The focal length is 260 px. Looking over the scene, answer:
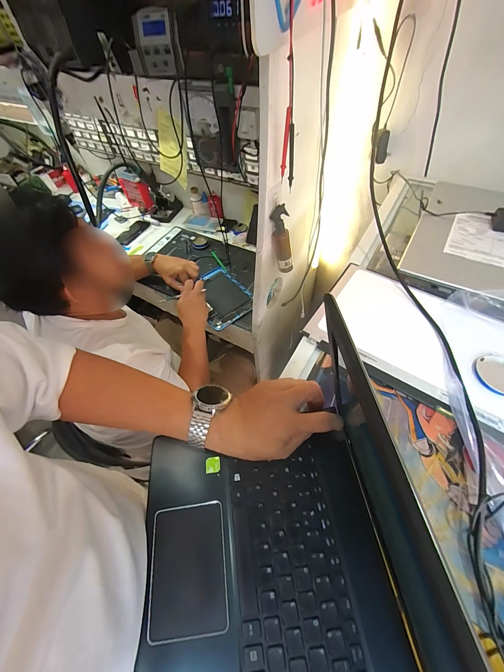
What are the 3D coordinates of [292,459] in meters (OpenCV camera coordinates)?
(0.051, 0.156, 0.335)

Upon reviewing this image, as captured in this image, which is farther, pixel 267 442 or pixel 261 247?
pixel 261 247

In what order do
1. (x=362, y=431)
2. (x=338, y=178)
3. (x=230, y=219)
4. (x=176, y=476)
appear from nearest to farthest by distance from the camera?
1. (x=176, y=476)
2. (x=362, y=431)
3. (x=338, y=178)
4. (x=230, y=219)

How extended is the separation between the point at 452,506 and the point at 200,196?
1200 mm

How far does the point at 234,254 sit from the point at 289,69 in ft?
2.122

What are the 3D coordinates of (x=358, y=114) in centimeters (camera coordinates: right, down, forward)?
(26.2, -54.4, 64.8)

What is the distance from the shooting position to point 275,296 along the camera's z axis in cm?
84.9

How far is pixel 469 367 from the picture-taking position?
1.339 ft

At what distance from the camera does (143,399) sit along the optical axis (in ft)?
1.023

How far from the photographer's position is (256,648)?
24.9cm

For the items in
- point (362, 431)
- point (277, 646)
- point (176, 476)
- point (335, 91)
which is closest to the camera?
point (277, 646)

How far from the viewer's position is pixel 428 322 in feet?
1.496

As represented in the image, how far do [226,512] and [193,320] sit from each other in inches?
21.85

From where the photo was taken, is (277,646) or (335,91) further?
(335,91)

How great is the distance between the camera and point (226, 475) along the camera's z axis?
332mm

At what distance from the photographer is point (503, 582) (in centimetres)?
27.9

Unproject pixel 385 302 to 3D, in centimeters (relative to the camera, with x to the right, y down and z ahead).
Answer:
(24.2, -6.1, 47.9)

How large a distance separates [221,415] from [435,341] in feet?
1.204

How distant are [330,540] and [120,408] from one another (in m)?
0.275

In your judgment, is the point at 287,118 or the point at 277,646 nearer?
the point at 277,646

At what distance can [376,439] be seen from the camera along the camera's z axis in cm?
37.5

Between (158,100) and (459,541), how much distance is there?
0.925 meters

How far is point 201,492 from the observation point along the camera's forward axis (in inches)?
12.77
